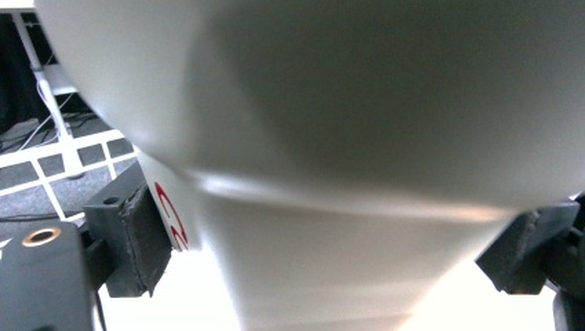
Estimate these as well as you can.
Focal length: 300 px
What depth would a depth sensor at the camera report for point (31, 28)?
Its depth is about 1.34 m.
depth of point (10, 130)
Approximately 1.55 m.
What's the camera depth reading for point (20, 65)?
1.42 m.
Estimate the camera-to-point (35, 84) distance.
Point (35, 84) sits about 1.50 m away.
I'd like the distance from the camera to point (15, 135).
Maybe 1.53 m.
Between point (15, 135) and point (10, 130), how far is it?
About 0.07 m.
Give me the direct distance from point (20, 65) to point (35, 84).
0.11 m
